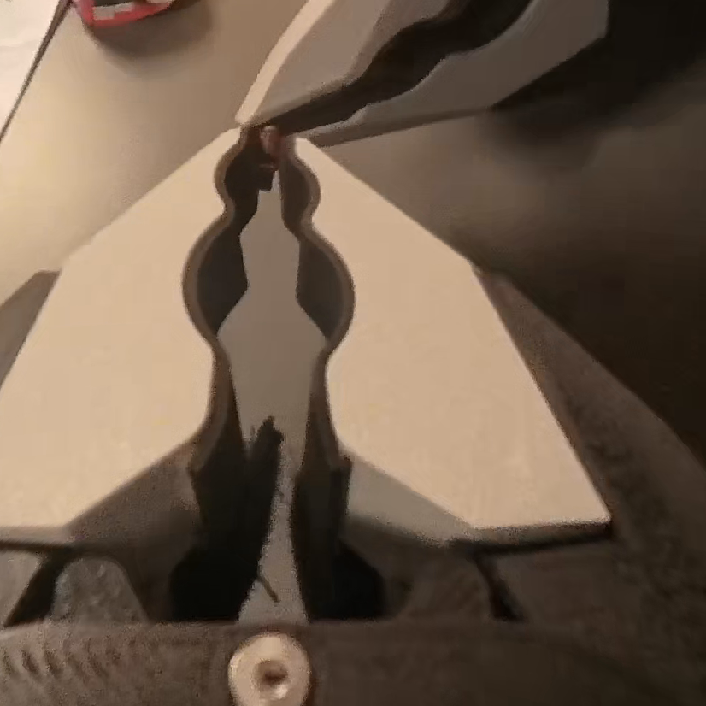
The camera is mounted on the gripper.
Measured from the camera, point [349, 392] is 0.081m away.
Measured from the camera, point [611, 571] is 0.070m away.
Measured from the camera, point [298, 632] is 0.058m away.
